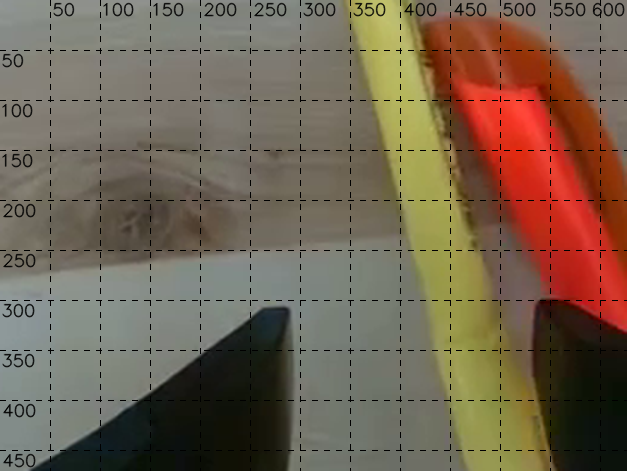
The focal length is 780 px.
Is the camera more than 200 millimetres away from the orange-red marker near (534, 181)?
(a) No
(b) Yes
a
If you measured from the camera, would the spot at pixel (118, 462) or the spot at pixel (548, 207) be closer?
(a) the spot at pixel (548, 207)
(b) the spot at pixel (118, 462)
b
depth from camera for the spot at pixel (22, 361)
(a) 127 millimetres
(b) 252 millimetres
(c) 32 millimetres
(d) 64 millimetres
a
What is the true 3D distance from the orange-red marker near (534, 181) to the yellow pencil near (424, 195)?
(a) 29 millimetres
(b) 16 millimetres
b
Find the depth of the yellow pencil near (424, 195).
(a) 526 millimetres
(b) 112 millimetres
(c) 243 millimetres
b
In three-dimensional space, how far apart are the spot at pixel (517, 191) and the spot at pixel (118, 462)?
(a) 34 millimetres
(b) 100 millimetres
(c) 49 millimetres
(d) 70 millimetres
d
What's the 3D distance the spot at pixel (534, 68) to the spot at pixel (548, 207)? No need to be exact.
20 millimetres.
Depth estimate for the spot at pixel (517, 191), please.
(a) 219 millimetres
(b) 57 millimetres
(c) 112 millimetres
c
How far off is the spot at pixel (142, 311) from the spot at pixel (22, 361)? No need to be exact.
22 millimetres.
